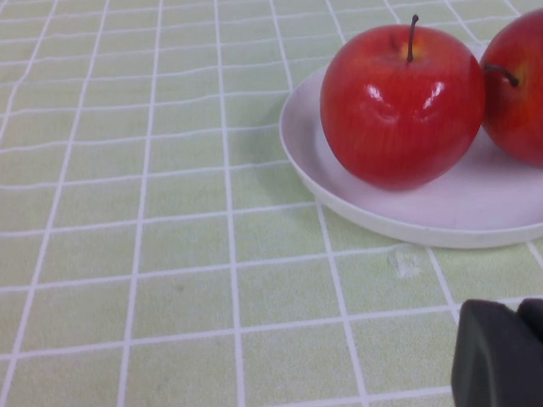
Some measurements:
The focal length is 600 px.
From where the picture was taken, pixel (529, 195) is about 12.3 in away.
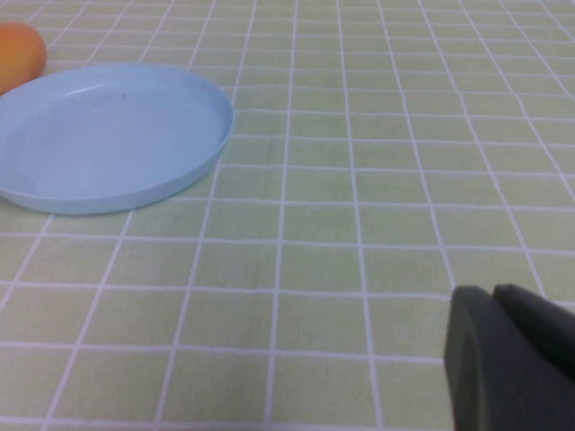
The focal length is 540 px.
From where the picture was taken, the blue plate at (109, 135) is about 16.9 in away.
